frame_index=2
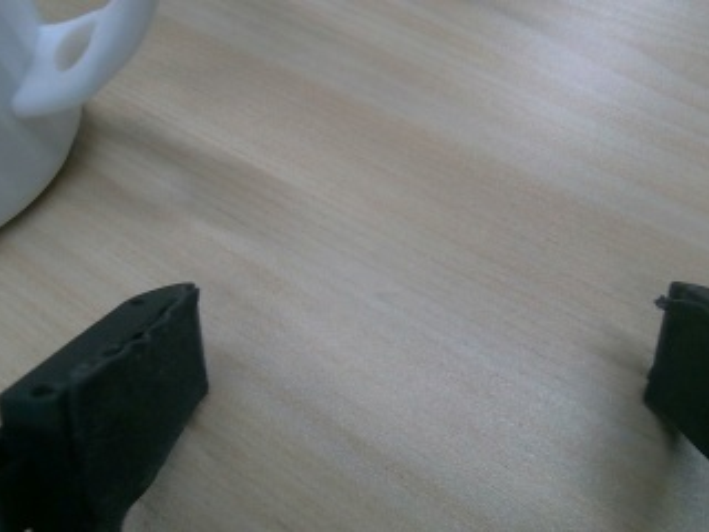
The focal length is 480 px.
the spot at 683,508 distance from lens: 88 mm
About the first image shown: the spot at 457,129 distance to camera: 133 mm
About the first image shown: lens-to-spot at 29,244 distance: 122 mm
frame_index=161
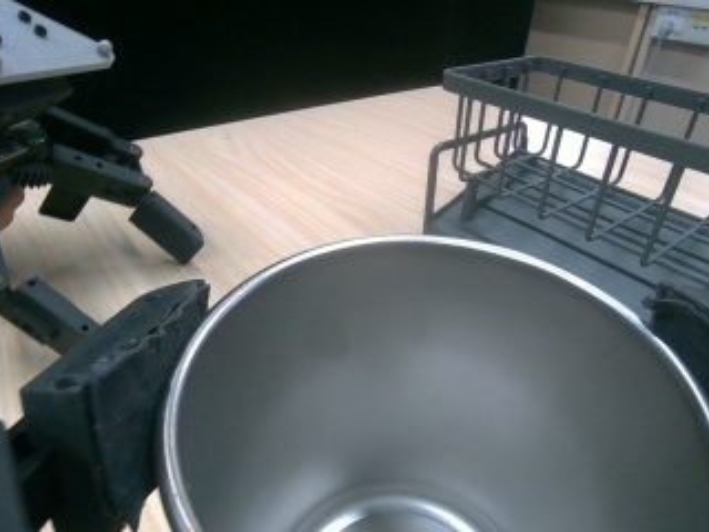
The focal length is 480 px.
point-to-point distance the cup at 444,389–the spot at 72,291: 236 mm
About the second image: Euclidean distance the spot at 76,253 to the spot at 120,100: 648 mm
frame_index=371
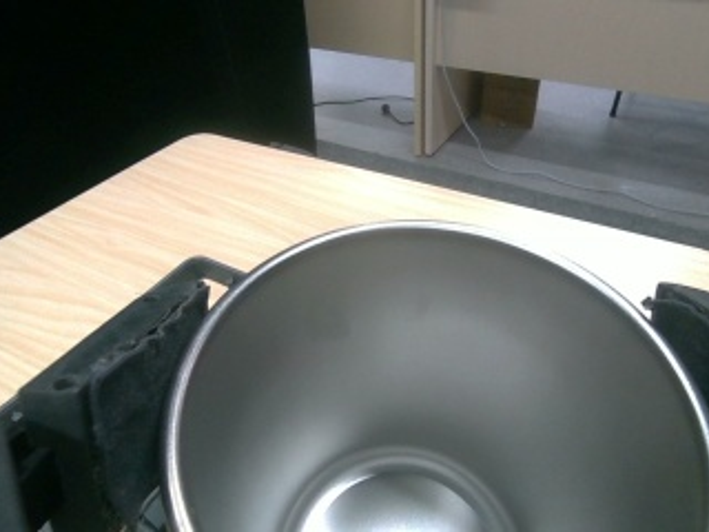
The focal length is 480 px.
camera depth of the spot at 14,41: 821 mm
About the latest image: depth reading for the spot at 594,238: 345 mm
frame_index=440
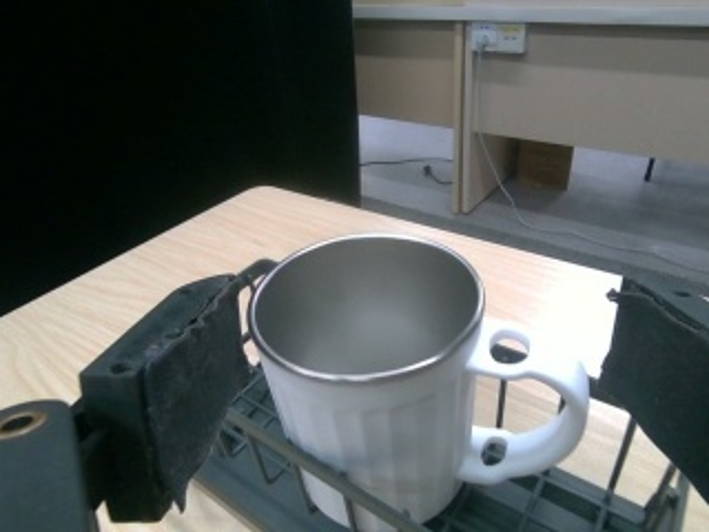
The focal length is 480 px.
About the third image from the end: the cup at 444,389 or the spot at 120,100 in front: the cup at 444,389
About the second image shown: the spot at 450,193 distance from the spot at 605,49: 1574 mm
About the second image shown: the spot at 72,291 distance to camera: 267 mm
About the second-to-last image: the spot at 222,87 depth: 1177 mm
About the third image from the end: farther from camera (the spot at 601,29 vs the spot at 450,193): the spot at 601,29
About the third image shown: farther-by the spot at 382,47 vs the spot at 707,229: 278 mm
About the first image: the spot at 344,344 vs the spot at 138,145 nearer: the spot at 344,344
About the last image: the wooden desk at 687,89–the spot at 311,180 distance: 1092 mm
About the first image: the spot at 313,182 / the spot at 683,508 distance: 107 mm
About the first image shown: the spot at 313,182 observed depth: 126 mm
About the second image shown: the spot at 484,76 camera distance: 274 mm
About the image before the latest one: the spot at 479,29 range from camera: 1436 mm
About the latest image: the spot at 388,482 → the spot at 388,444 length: 23 mm
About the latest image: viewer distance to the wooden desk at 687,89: 1272 mm
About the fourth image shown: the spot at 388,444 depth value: 164 mm
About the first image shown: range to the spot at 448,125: 134 mm
